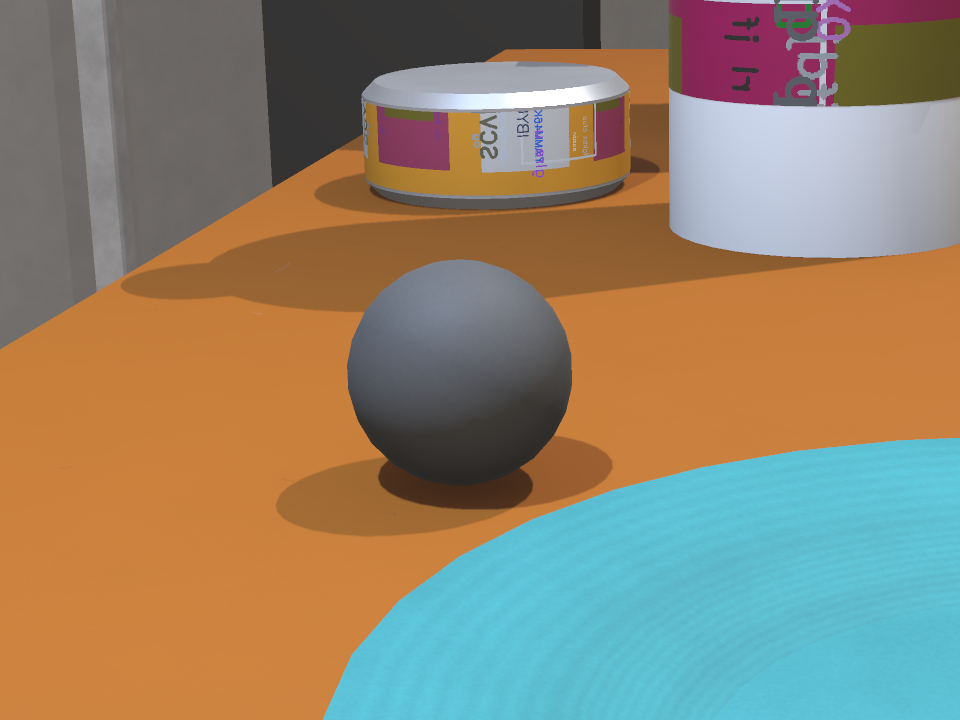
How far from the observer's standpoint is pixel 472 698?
233 millimetres

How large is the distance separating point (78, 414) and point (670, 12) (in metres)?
0.222

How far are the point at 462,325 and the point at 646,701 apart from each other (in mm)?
97

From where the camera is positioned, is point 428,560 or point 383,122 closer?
point 428,560

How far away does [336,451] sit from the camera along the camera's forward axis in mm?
364

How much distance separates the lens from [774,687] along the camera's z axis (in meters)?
0.251

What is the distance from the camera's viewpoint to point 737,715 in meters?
0.244

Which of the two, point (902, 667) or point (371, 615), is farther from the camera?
point (371, 615)

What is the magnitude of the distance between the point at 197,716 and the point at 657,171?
1.334ft

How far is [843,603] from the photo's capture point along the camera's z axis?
273mm

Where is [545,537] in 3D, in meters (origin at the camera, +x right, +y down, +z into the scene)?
(0.009, 0.026, 0.278)

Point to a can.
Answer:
(496, 134)

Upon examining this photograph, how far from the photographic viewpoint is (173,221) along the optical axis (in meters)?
3.103

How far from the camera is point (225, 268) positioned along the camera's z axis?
516mm

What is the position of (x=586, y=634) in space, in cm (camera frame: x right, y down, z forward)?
(1.4, 3.6, 25.3)

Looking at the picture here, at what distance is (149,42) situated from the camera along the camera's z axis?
300.8cm

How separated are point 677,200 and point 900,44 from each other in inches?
3.06
